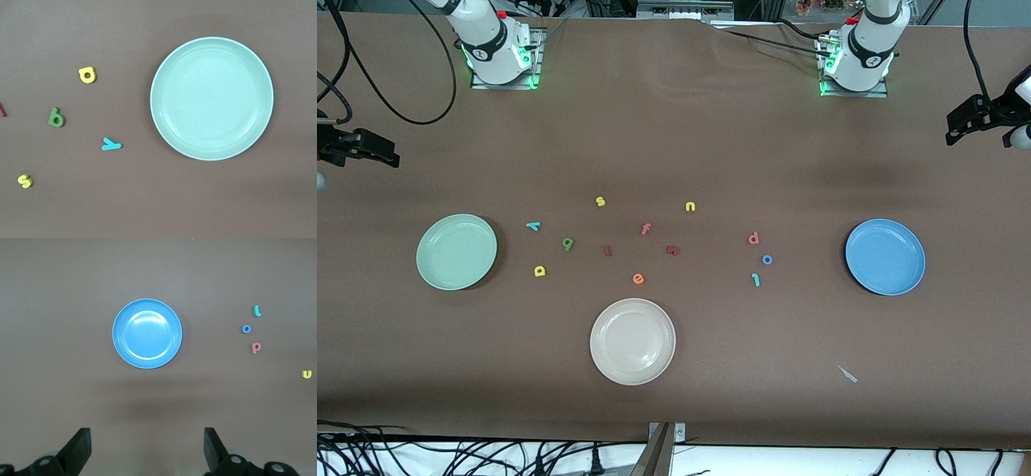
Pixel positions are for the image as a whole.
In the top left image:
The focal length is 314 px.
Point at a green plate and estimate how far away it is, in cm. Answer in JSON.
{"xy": [212, 98], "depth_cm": 52.5}
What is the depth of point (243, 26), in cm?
49.6
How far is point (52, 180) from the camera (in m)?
0.586
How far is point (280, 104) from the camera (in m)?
0.527
